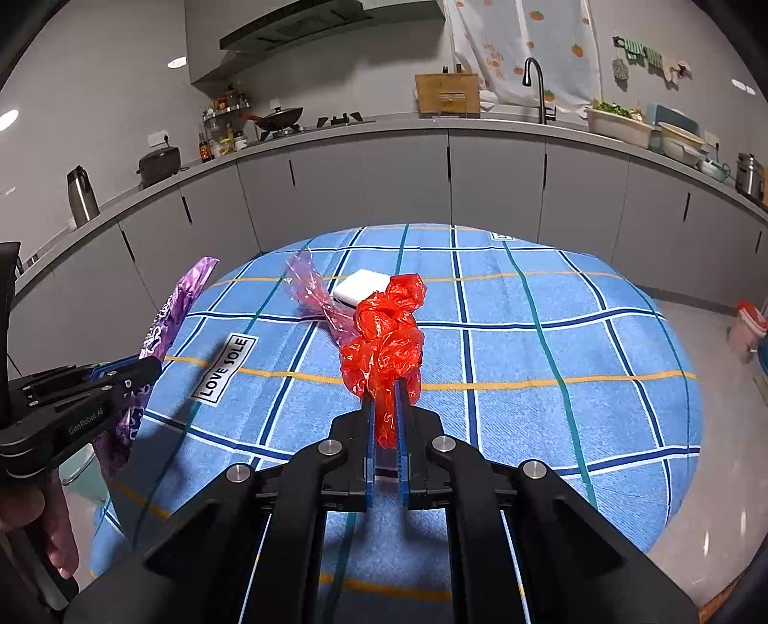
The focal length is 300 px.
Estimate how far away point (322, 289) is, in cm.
29.3
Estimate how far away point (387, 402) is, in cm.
12.1
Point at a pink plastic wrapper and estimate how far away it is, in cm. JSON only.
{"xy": [185, 291], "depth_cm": 20.4}
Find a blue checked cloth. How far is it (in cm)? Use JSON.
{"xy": [550, 360], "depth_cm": 23.2}
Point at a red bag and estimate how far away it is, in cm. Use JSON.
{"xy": [385, 354], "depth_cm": 13.5}
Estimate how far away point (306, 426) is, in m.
0.214
